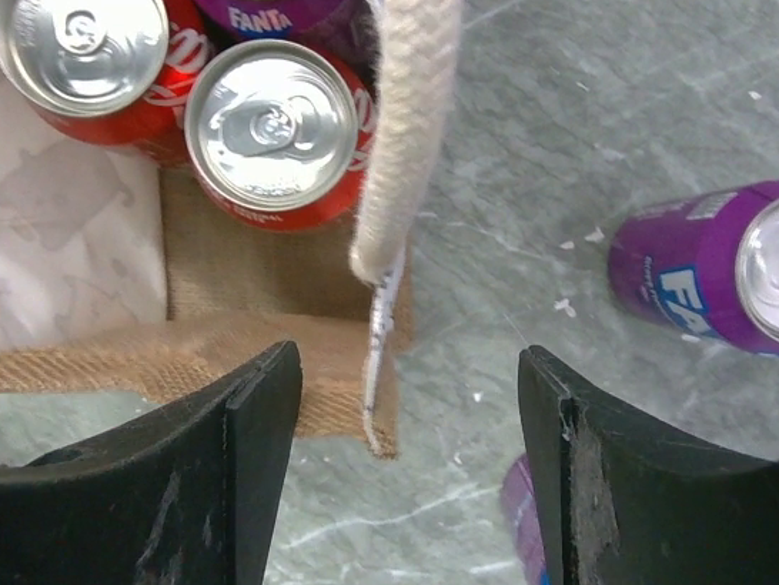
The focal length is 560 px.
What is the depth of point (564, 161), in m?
0.298
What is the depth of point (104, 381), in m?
0.173
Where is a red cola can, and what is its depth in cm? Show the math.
Location: (280, 112)
Endpoints: (256, 225), (298, 45)
Apparent size = √((298 − 256)² + (225 − 45)²) = 185 px
Actual size ≈ 6.0 cm
Depth = focal length × actual size ÷ apparent size = 560 × 6.0 ÷ 185 = 18.2 cm
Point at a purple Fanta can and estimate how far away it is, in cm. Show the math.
Location: (765, 267)
Endpoints: (742, 187), (742, 348)
Apparent size = 348 − 187 = 161 px
Actual size ≈ 5.8 cm
Depth = focal length × actual size ÷ apparent size = 560 × 5.8 ÷ 161 = 20.2 cm
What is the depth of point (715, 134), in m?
0.300
